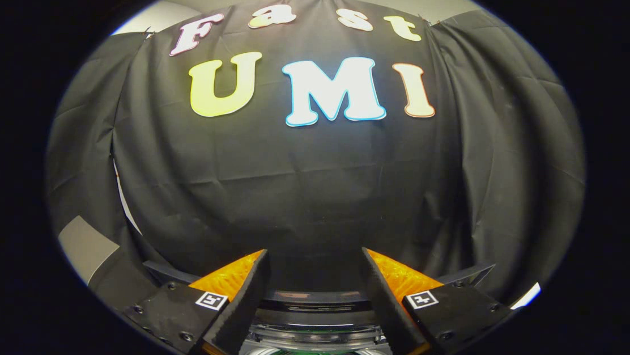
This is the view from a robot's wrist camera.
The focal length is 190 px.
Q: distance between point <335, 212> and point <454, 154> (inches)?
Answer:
22.4 in
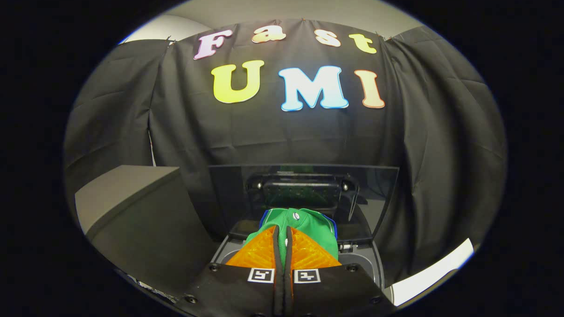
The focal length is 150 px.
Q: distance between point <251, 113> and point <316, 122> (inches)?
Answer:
13.3 in
